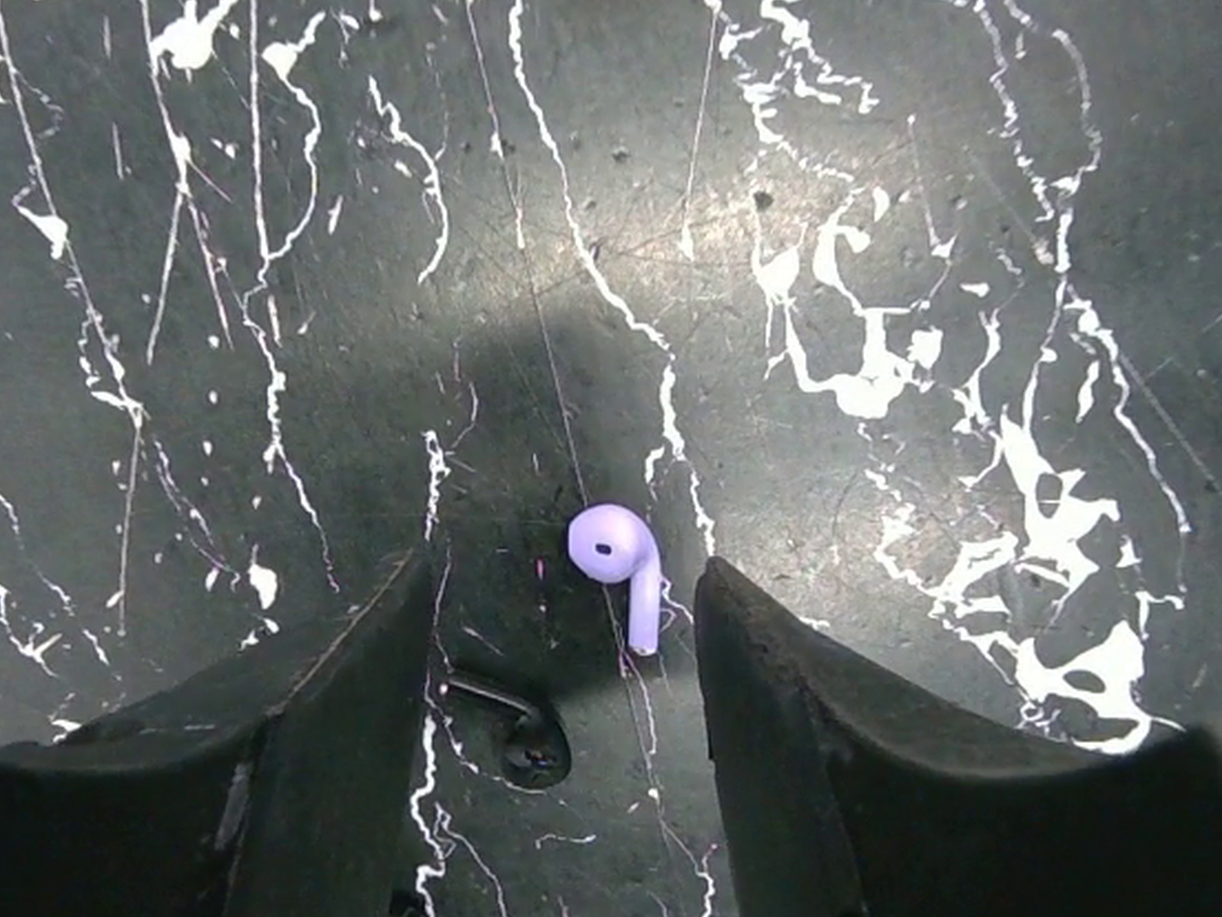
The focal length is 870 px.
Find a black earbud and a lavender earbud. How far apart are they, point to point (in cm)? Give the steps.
Black earbud: pixel (534, 749), depth: about 17.7 cm
Lavender earbud: pixel (609, 539), depth: about 17.1 cm
Offset across the image: about 4.6 cm
Depth offset = 17.7 - 17.1 = 0.6 cm
Straight-line distance = sqrt(offset across the image^2 + depth offset^2) = sqrt(4.6^2 + 0.6^2) = 4.6 cm
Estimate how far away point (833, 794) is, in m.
0.07
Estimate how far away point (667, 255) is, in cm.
17.4
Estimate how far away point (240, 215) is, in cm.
17.2
